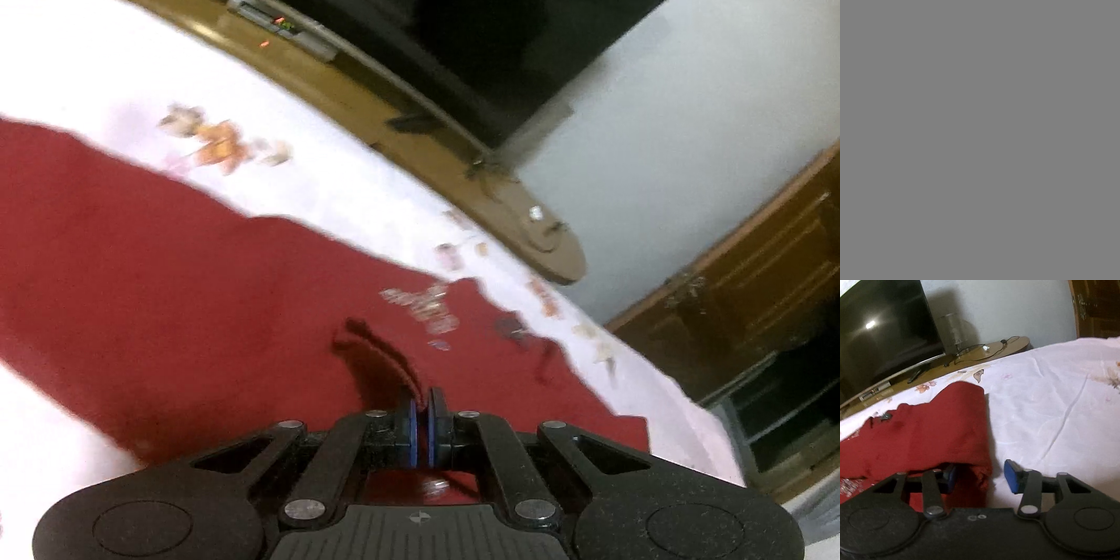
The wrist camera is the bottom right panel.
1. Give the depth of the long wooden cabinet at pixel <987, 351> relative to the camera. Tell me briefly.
Around 81.7 cm.
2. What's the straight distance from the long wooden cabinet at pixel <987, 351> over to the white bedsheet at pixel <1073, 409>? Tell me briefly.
Roughly 73.1 cm in a straight line.
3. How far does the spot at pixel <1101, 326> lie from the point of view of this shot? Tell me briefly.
78.2 cm.
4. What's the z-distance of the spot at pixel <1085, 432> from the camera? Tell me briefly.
About 15.1 cm.
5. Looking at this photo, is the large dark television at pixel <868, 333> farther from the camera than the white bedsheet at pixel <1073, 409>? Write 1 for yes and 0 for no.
1
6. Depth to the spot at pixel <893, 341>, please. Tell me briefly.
Around 68.5 cm.
